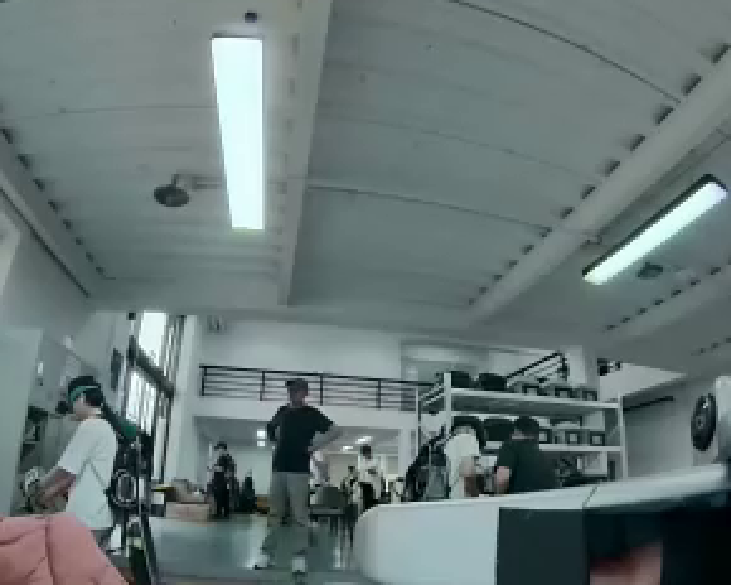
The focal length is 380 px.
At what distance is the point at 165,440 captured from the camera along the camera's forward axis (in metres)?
4.638

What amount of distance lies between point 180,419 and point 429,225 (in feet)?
14.126

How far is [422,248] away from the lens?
3.290 m

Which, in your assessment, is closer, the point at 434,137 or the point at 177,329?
the point at 434,137

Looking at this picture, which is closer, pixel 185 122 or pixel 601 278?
pixel 185 122

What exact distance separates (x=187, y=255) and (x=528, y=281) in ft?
9.746

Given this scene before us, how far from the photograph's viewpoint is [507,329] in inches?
168.03

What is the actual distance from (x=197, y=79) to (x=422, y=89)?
1.142 m

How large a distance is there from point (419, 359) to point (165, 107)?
4405 mm

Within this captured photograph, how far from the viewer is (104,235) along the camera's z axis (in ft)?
9.290

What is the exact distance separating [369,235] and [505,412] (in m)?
2.098

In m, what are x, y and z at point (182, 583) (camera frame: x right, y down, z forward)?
(-1.384, 2.229, 2.163)

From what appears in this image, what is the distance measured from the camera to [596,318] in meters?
4.373

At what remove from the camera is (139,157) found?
2224mm

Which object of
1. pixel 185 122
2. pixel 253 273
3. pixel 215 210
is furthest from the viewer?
pixel 253 273

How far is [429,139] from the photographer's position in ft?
7.653

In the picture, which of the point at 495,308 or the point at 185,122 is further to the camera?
the point at 495,308

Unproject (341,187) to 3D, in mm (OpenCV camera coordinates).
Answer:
(-150, -711, 2655)

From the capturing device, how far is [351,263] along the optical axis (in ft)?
11.391

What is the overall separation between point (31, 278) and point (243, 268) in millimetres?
1802

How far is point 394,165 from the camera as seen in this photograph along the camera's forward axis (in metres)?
2.497

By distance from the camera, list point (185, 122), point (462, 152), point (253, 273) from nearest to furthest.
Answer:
point (185, 122), point (462, 152), point (253, 273)

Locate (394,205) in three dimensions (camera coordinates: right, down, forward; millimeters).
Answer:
(210, -621, 2831)
